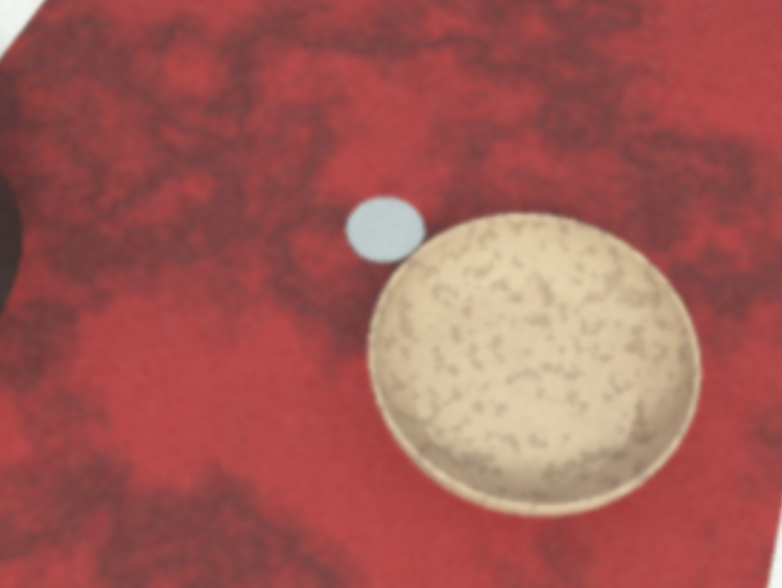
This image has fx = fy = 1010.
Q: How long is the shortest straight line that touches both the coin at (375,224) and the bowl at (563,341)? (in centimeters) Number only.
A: 1.8
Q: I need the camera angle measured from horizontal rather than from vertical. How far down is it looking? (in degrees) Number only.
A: 59
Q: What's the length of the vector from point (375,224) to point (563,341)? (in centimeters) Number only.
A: 6.6
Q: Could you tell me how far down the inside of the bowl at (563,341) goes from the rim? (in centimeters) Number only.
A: 1.9
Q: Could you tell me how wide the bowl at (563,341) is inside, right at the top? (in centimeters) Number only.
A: 8.0
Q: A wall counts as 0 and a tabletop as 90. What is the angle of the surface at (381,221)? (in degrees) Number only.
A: 90
